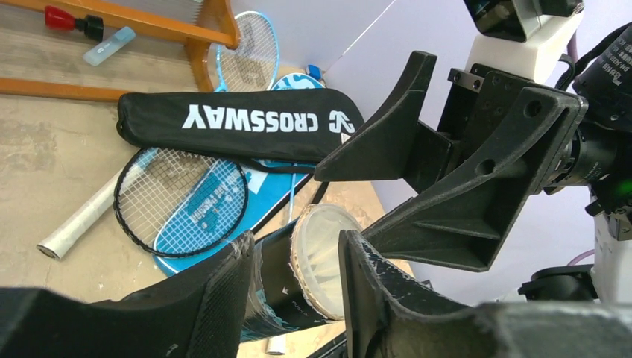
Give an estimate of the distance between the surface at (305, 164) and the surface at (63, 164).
17.9 inches or so.
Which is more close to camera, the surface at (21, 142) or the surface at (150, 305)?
The surface at (150, 305) is the nearer one.
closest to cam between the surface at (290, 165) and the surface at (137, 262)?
The closer one is the surface at (137, 262).
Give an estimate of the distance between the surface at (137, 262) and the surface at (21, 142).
I'd say 9.0 inches.
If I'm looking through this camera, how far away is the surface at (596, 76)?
Somewhere near 7.8 inches.
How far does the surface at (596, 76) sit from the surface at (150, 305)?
10.3 inches
